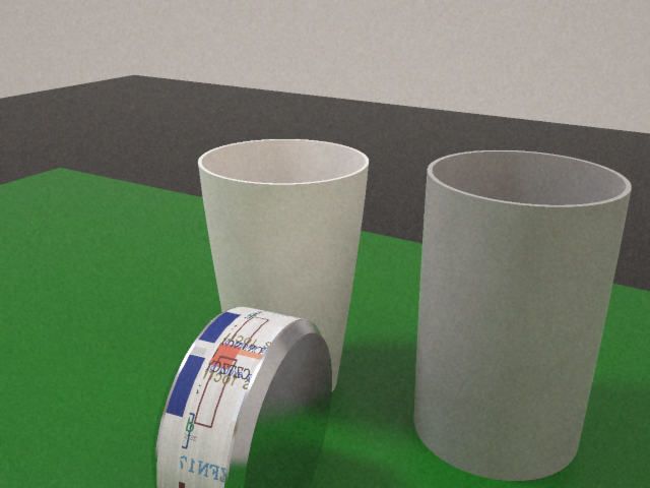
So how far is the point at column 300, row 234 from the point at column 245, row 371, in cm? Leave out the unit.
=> 8
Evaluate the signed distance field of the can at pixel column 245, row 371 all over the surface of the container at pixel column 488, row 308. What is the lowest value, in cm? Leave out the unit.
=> 4
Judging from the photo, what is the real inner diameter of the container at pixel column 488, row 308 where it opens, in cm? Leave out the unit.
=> 8
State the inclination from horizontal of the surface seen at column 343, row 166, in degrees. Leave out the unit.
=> 86
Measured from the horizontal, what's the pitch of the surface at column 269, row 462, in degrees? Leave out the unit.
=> 90
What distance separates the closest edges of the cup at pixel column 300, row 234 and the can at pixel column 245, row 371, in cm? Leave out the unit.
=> 2
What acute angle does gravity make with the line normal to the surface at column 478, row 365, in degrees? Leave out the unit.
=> 89
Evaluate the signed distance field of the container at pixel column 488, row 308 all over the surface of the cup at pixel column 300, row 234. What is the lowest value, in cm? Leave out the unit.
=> 3
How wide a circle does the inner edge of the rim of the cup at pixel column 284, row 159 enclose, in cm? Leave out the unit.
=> 8
